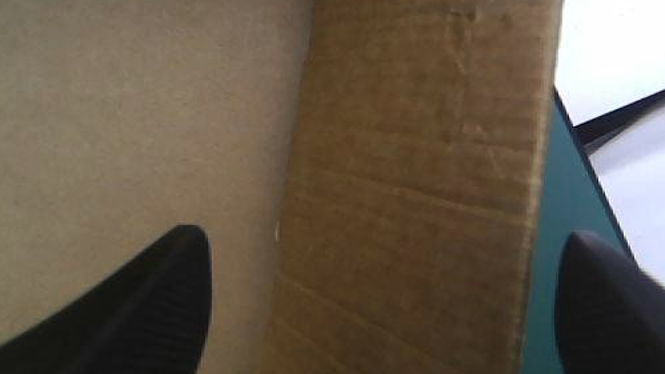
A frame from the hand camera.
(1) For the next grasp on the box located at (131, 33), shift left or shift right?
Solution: Left.
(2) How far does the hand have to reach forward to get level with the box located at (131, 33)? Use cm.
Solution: 12.7cm.
